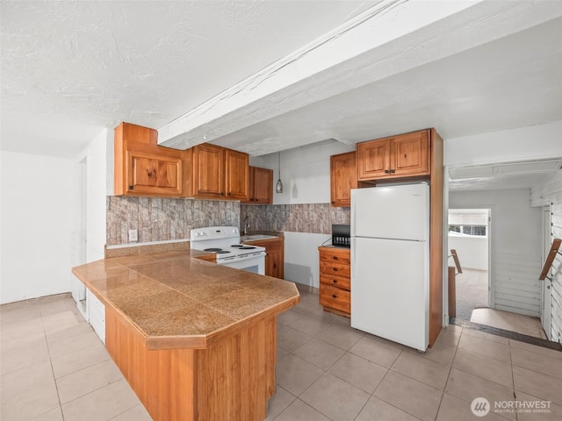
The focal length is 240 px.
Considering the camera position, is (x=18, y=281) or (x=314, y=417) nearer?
(x=314, y=417)

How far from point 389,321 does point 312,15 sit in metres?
2.76

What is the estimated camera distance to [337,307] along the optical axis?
127 inches

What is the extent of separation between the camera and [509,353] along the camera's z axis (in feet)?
7.70

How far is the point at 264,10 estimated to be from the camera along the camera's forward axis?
1026 millimetres

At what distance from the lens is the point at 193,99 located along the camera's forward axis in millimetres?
1867

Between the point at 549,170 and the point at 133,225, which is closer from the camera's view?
the point at 133,225

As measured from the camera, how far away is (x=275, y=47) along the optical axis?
1264mm

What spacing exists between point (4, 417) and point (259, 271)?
2.34 m

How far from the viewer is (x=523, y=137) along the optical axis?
2457mm

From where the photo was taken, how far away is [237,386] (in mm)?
1359

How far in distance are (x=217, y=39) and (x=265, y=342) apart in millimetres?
1744

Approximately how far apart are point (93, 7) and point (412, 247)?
2.85 m

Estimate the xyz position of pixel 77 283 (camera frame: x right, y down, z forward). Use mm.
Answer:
(-2938, 1060, 3473)

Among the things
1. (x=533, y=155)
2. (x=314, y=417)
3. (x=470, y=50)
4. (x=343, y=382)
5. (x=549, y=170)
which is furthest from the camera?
(x=549, y=170)

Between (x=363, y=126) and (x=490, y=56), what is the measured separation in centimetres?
114

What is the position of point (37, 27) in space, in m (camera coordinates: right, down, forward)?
(-1.13, -0.85, 1.11)

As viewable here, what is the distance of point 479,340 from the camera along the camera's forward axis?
8.51 feet

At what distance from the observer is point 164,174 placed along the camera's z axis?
258 centimetres

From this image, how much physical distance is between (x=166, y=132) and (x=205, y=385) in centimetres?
218

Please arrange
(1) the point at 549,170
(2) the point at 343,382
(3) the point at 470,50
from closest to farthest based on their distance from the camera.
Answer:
(3) the point at 470,50 < (2) the point at 343,382 < (1) the point at 549,170

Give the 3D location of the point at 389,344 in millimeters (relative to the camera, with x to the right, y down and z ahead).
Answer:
(1158, 1430, 2566)

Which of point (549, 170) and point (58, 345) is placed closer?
point (58, 345)
